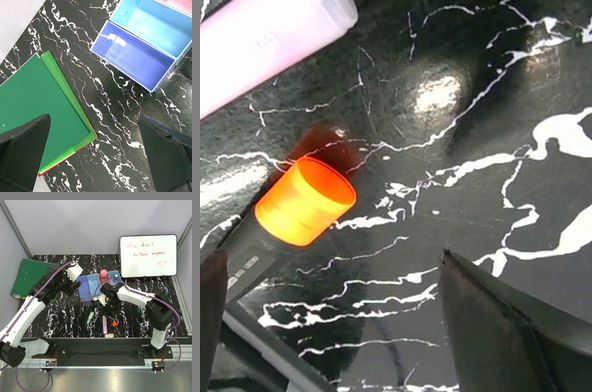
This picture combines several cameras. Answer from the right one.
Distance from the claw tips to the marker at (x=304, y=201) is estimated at 3 cm.
